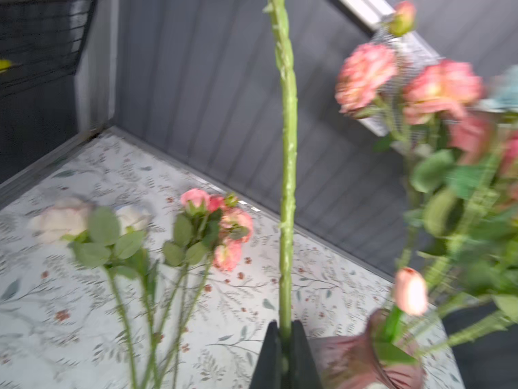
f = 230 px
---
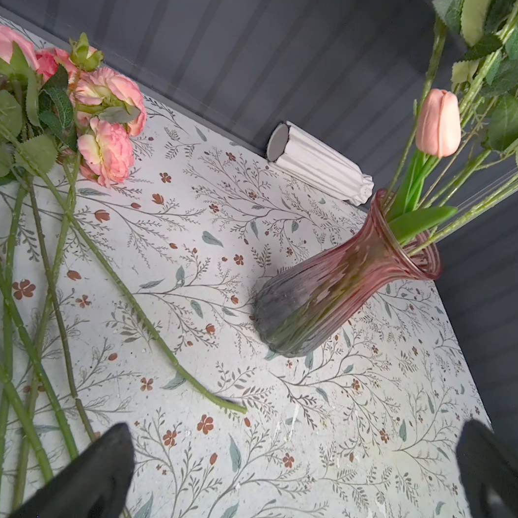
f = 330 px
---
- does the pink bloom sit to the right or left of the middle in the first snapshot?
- right
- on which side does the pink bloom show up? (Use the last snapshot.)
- left
